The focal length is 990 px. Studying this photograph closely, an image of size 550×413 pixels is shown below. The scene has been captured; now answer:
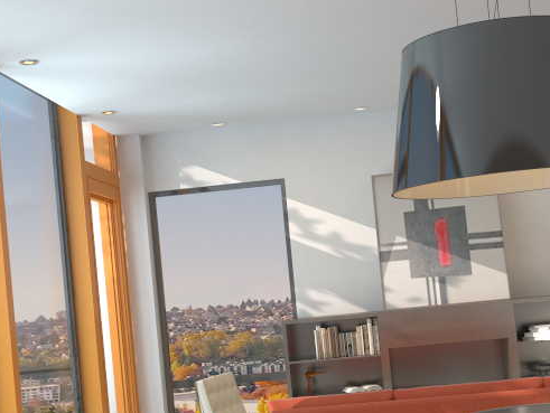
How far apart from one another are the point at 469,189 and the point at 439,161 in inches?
19.4

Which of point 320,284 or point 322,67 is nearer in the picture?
point 322,67

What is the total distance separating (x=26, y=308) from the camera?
7618 millimetres

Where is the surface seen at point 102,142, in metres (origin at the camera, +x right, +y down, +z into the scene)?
(-1.71, -0.63, 9.96)

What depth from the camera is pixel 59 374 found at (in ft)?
26.9

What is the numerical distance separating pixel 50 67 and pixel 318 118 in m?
3.54

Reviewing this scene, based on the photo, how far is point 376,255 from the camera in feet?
32.4

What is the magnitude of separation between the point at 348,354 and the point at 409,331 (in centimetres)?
62

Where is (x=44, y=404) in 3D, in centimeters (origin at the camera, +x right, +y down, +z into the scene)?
(-181, 156, 775)

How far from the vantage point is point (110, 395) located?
9.23 m

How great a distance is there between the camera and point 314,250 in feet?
32.6

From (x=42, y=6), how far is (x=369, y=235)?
4.93 metres

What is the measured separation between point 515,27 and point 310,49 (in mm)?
5137

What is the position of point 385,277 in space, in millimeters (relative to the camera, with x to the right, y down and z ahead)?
(1069, 681, 9525)

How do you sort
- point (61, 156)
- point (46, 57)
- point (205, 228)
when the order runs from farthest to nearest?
point (205, 228), point (61, 156), point (46, 57)

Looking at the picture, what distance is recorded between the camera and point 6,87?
776cm

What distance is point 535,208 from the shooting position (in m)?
9.73

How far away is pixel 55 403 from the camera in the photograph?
8.00 m

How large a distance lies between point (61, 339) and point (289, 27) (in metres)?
3.42

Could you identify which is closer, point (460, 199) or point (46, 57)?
point (46, 57)

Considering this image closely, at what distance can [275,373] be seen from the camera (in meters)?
9.93

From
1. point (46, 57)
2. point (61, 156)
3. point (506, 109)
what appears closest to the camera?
point (506, 109)

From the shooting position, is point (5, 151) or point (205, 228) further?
point (205, 228)
